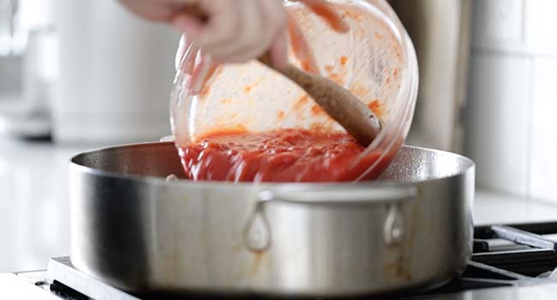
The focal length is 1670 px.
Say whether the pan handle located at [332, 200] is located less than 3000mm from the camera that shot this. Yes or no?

yes

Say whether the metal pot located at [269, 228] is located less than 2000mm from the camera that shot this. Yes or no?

yes

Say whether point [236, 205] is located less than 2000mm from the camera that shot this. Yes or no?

yes

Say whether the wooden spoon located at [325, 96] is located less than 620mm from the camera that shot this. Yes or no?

no

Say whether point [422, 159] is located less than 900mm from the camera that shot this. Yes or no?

no

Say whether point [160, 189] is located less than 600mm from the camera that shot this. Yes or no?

no

